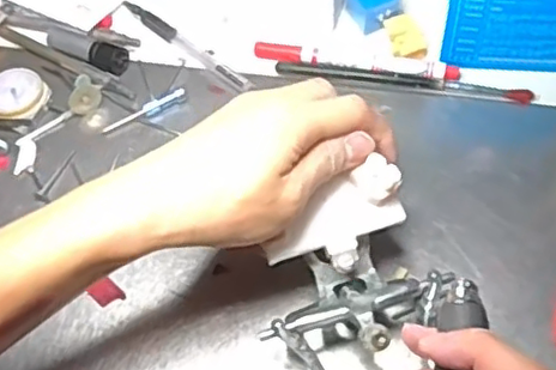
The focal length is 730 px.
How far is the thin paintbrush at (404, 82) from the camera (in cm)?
47.8
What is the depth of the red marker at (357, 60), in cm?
48.5
